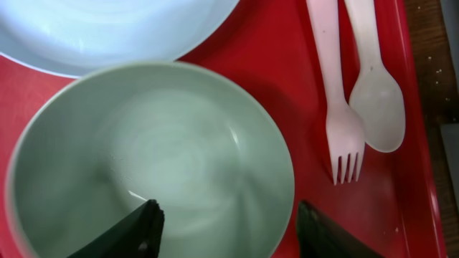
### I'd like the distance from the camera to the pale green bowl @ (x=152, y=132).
The distance between the lens and the pale green bowl is 5.8 inches.

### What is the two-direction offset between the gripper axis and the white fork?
Before approaching the white fork, the arm must first move 2.9 inches right and 0.4 inches up.

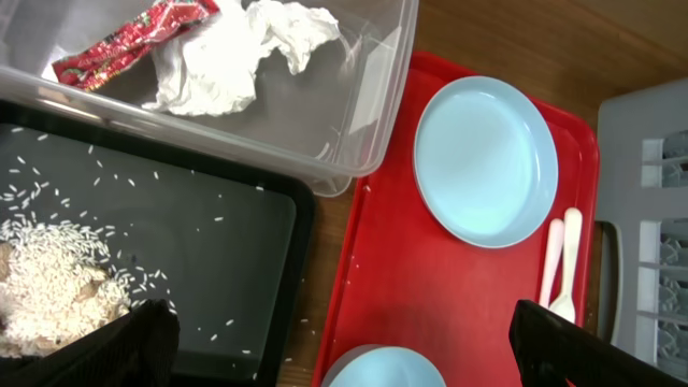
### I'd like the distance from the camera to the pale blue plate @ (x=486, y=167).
The distance between the lens and the pale blue plate @ (x=486, y=167) is 15.4 inches.

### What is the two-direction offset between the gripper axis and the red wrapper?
Before approaching the red wrapper, the arm must first move 7.7 inches left and 1.7 inches up.

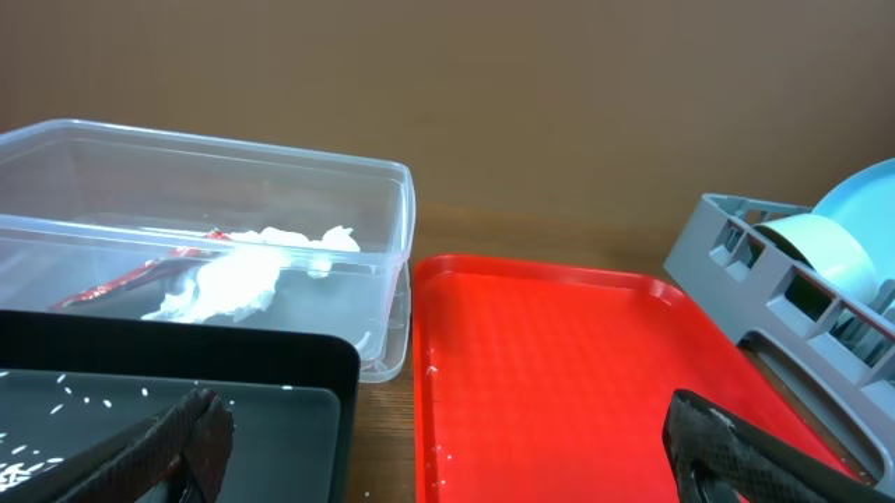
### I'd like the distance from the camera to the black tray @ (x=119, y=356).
The distance between the lens and the black tray @ (x=119, y=356) is 11.3 inches.

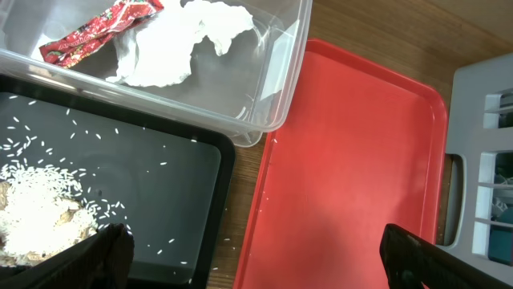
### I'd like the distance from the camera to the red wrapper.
The distance between the lens and the red wrapper is 10.4 inches.

